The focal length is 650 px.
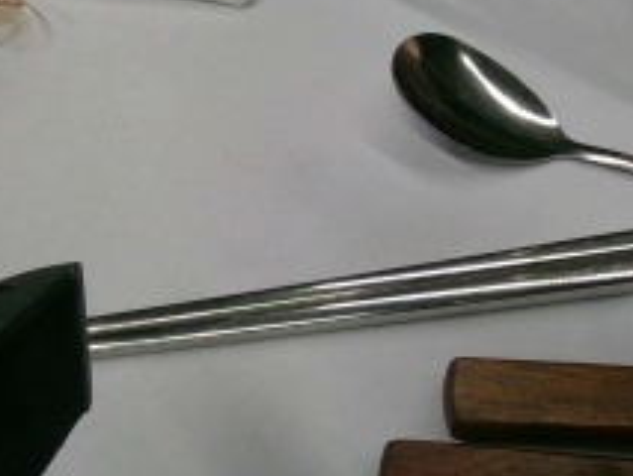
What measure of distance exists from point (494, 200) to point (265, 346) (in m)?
0.068

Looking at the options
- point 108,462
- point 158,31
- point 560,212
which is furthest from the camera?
point 158,31

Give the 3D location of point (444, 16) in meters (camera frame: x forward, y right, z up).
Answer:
(0.214, 0.042, 0.073)

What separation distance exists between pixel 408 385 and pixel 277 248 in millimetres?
50

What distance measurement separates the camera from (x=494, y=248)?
0.154 meters

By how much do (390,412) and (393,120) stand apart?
88 mm

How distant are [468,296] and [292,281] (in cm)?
4.2

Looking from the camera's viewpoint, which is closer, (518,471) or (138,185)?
(518,471)

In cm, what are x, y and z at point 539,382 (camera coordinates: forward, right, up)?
(12.2, 4.2, -2.7)

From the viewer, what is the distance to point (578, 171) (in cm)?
16.5

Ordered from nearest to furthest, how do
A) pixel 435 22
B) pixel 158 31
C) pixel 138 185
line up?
1. pixel 138 185
2. pixel 435 22
3. pixel 158 31

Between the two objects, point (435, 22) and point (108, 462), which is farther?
point (435, 22)

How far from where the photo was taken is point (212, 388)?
143 millimetres

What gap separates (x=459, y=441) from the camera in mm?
126

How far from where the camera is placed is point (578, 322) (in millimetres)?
139

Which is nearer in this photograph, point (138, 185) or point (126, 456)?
point (126, 456)

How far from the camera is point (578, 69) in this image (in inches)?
7.42

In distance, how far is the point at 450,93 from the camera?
0.556 ft

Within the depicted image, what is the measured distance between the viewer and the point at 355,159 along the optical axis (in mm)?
180

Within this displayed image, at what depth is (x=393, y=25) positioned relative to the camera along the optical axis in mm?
215

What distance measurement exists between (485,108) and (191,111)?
0.091m

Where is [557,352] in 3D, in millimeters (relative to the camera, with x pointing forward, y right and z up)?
(135, 51, -24)

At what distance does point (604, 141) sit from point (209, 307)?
11.1cm
